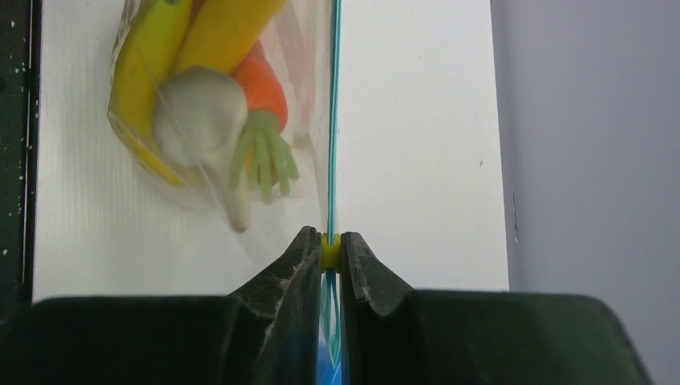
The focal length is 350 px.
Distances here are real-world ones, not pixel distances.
**Question:** Measure how far the spot at pixel [569, 43] and the spot at pixel [31, 75] are from each other. Use a full sentence.
**Answer:** The direct distance between the spot at pixel [569, 43] and the spot at pixel [31, 75] works out to 77.2cm.

**Question:** What's the range from the camera to the spot at pixel [521, 201]? Use a full sentence.
**Answer:** The camera sees the spot at pixel [521, 201] at a depth of 69.1cm.

**Question:** Find the distance between the spot at pixel [366, 187] and the camera. Use a full sentence.
**Answer:** Seen from the camera, the spot at pixel [366, 187] lies at a depth of 47.6cm.

**Question:** At what distance from the camera does the spot at pixel [569, 43] appear? Use a full sentence.
**Answer:** By my estimate, the spot at pixel [569, 43] is 62.0cm from the camera.

**Question:** Estimate depth: the spot at pixel [31, 75]. Use a full sentence.
**Answer:** Looking through the camera, the spot at pixel [31, 75] is about 27.9cm away.

**Question:** If I'm looking through this camera, how far away is the spot at pixel [38, 233]? Use a full sentence.
**Answer:** From where the picture was taken, the spot at pixel [38, 233] is about 27.5cm away.

**Question:** Tell me the distance from the viewpoint to the spot at pixel [79, 201]. Use a full sentence.
**Answer:** The camera sees the spot at pixel [79, 201] at a depth of 29.2cm.

**Question:** The spot at pixel [20, 222] — depth? Use a full sentence.
**Answer:** The camera sees the spot at pixel [20, 222] at a depth of 26.9cm.

